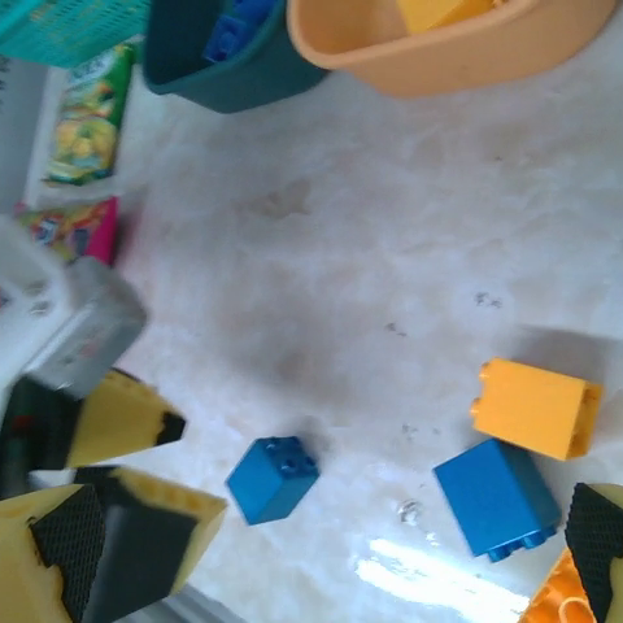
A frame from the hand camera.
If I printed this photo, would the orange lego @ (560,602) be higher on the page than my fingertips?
No.

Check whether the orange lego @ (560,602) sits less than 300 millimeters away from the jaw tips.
Yes.

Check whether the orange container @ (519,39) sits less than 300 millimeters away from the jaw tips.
Yes.

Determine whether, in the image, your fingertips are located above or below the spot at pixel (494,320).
Below.

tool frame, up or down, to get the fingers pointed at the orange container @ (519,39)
Up.

